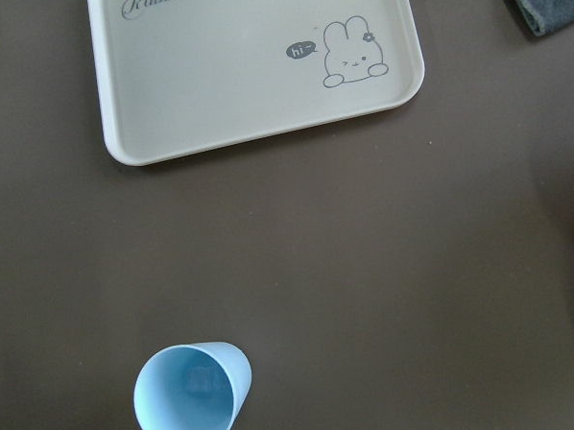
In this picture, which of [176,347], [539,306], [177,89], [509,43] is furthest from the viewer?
[177,89]

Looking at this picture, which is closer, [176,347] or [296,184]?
[176,347]

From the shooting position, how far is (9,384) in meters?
0.434

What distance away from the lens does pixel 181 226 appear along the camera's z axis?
1.387 feet

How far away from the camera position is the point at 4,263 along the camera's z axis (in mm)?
453

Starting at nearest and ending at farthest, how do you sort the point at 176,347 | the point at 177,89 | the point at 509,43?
1. the point at 176,347
2. the point at 509,43
3. the point at 177,89

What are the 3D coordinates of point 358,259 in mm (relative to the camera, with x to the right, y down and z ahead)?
(63, 39, 388)

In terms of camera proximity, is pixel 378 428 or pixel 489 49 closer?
pixel 378 428

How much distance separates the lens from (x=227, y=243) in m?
0.412

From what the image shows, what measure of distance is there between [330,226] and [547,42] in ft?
0.811

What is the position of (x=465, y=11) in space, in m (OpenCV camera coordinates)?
(0.161, -0.184, 0.399)

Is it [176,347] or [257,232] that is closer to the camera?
[176,347]

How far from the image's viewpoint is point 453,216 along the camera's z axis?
0.378m

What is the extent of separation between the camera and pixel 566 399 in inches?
13.51

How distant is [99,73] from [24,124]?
10.2 centimetres

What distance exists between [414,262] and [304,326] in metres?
0.110

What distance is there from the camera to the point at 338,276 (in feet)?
1.277

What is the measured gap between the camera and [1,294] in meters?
0.448

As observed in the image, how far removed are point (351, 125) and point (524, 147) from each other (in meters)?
0.148

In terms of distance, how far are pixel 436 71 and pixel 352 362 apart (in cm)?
26.7

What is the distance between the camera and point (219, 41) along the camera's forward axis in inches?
17.25

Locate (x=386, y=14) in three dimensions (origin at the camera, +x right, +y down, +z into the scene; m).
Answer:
(0.092, -0.185, 0.410)

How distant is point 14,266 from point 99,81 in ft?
0.671
